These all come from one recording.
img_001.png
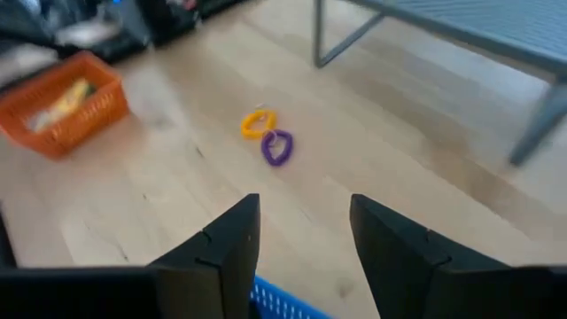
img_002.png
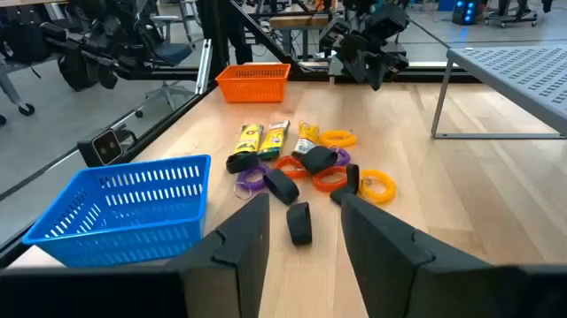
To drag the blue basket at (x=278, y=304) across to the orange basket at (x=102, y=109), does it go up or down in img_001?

Up

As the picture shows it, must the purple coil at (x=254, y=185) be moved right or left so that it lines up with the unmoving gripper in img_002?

Right

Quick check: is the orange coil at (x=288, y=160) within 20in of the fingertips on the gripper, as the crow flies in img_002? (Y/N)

Y

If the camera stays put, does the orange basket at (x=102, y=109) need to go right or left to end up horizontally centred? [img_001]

Right

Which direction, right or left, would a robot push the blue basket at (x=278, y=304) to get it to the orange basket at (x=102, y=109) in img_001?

Left

